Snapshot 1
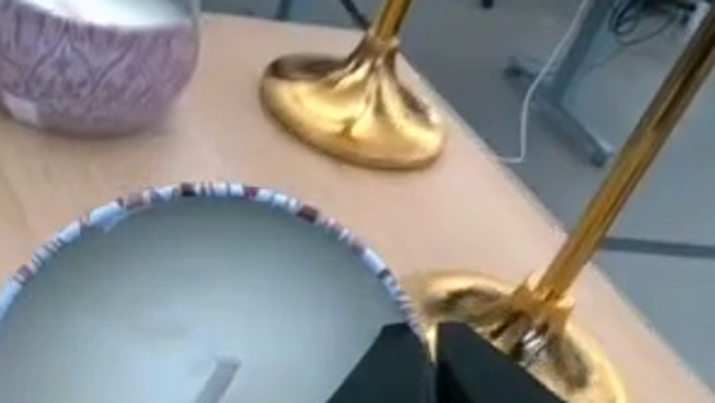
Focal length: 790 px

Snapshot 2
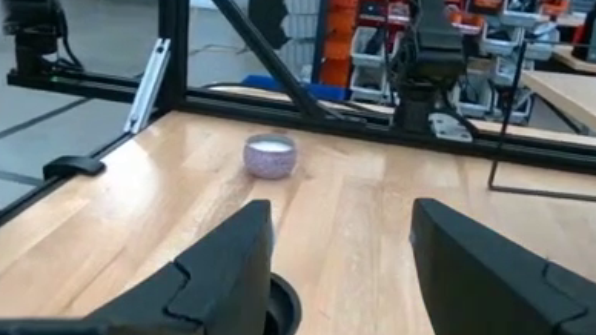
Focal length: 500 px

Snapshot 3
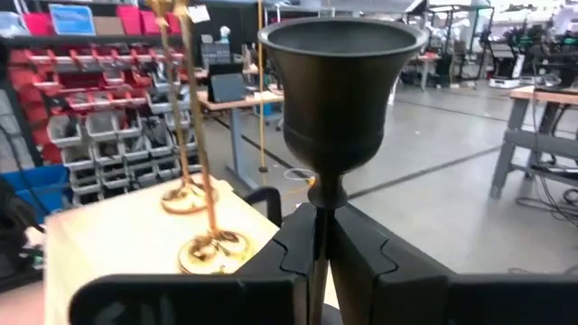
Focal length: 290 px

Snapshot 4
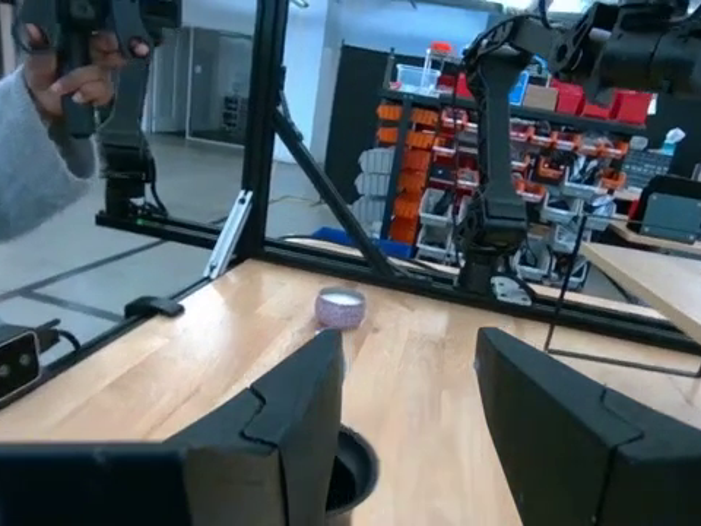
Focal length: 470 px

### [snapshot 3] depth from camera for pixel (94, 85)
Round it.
about 176 centimetres

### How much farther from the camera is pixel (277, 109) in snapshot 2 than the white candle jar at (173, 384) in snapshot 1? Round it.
65 centimetres

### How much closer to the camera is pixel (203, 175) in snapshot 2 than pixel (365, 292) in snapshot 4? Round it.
14 centimetres

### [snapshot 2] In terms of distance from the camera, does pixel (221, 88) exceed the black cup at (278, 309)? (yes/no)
yes

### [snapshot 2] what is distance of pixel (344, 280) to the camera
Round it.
about 41 centimetres

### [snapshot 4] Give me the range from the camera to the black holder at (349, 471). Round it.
about 12 centimetres

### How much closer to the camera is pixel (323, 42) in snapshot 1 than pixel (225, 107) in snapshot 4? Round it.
416 centimetres

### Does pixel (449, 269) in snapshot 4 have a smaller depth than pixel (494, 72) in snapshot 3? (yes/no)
yes

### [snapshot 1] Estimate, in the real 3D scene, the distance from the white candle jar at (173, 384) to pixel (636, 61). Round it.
about 375 centimetres

